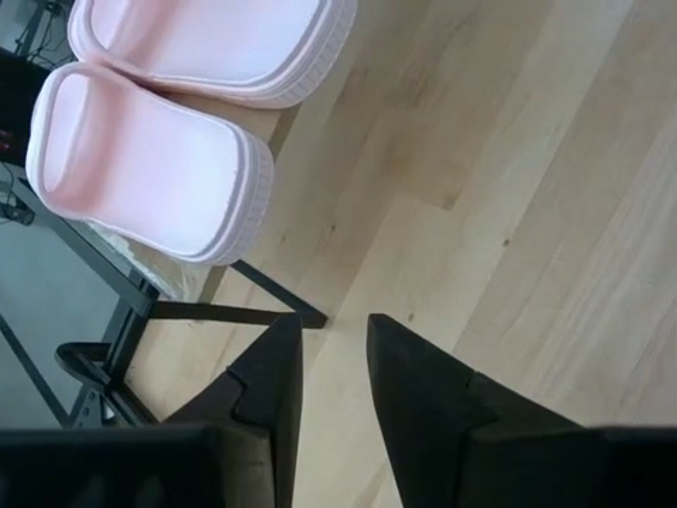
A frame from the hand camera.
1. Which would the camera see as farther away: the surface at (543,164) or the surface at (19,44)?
The surface at (19,44).
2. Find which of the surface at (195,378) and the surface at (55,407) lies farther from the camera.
The surface at (55,407).
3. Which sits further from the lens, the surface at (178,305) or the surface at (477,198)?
The surface at (477,198).
